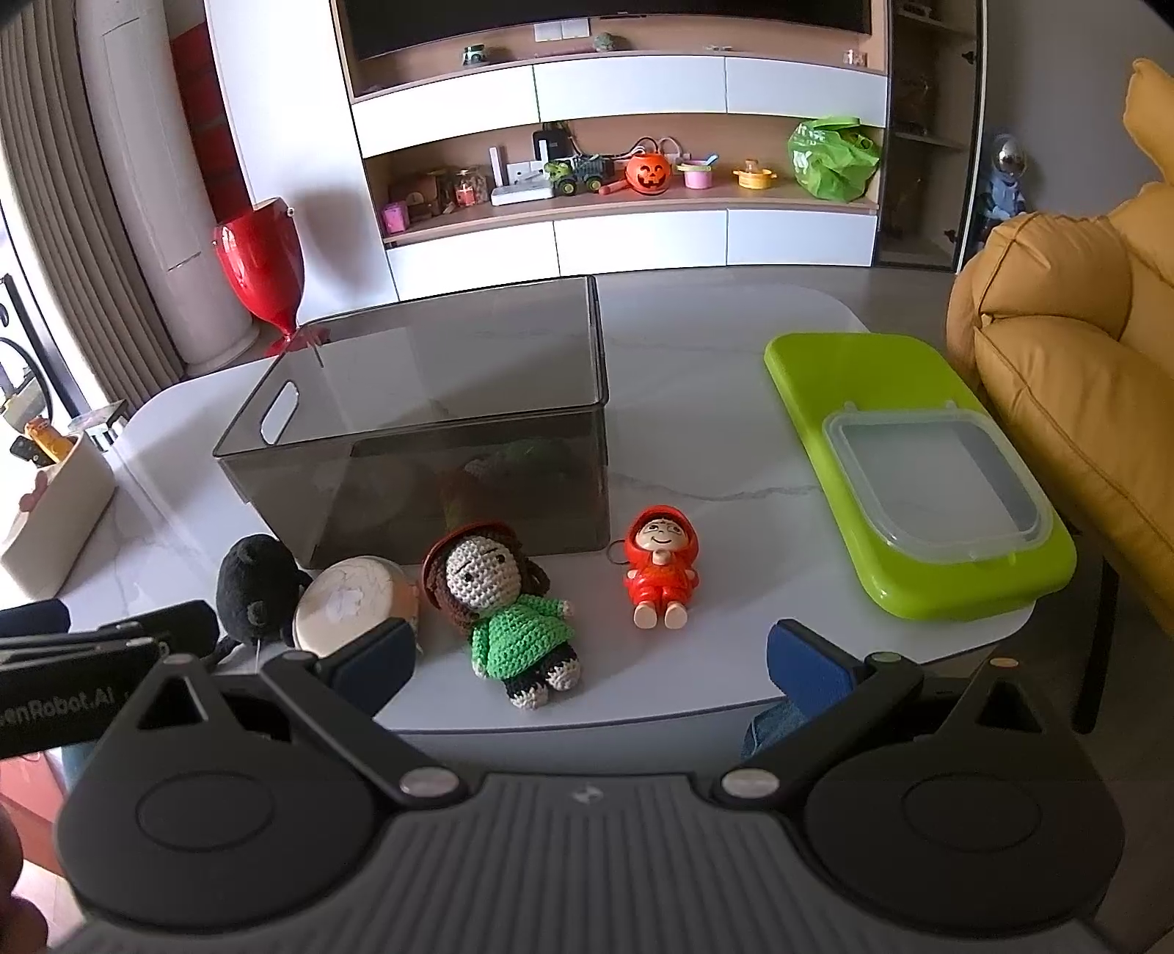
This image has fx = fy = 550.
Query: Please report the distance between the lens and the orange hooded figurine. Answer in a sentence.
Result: The camera sees the orange hooded figurine at a depth of 36.1 cm.
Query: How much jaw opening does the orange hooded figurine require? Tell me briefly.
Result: Measured across, the orange hooded figurine comes to 4.0 cm.
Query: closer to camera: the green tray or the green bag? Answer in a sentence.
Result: Comparing how far the green tray and the green bag are from the camera, the nearer is the green tray.
